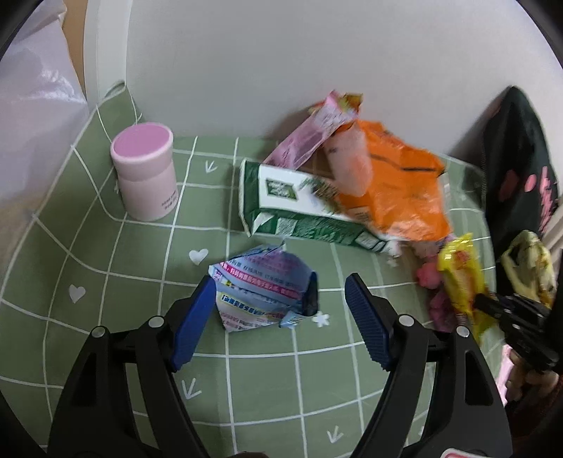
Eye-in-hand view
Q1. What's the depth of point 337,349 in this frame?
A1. 14.3 cm.

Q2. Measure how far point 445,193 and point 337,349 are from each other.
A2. 20.3 cm.

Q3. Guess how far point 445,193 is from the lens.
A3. 19.3 cm.

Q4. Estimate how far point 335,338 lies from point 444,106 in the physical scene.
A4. 32.8 cm.

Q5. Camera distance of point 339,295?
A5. 17.2 cm.

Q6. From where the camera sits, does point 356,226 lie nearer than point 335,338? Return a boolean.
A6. False

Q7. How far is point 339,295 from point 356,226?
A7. 6.1 cm.

